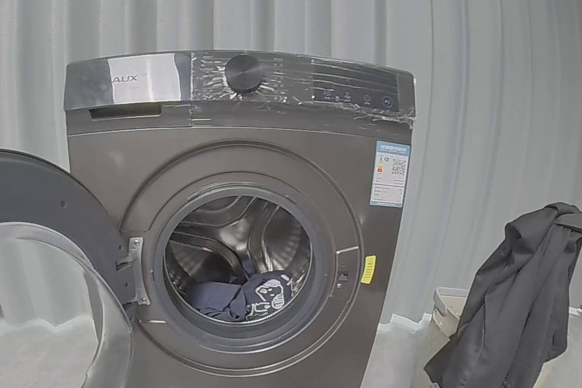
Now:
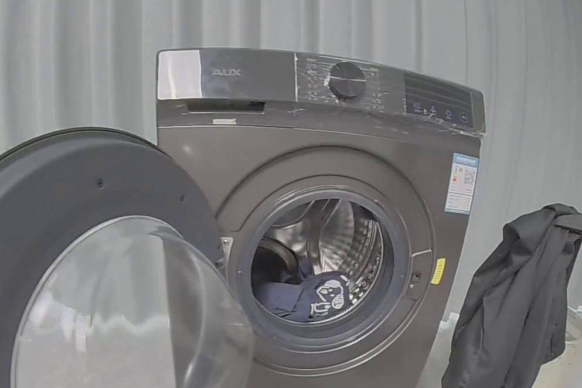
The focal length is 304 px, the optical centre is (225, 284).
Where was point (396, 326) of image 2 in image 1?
[326, 328]
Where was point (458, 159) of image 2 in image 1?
[382, 147]
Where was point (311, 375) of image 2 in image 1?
[238, 376]
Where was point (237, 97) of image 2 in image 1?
[134, 101]
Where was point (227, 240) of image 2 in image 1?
[138, 240]
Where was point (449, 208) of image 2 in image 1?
[375, 201]
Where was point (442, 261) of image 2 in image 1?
[372, 258]
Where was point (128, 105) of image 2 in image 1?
hidden
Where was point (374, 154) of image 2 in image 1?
[281, 147]
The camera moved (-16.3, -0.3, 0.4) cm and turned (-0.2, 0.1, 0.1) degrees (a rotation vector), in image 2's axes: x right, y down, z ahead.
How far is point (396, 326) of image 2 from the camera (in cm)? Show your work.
In image 1: (326, 328)
Lens distortion: too large to triangulate
Estimated depth ≈ 60.6 cm
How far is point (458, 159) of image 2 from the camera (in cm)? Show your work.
In image 1: (382, 147)
Lens distortion: too large to triangulate
Estimated depth ≈ 45.7 cm
